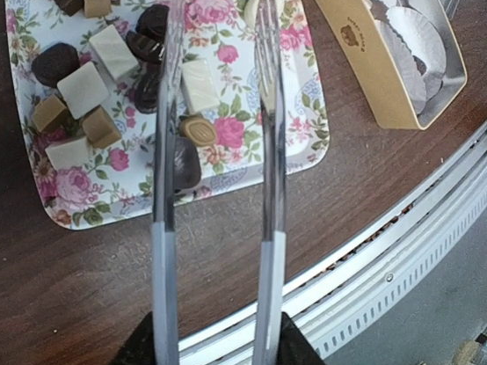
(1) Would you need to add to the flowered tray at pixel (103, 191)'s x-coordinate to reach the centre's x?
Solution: yes
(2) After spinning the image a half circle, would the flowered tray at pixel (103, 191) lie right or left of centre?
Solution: right
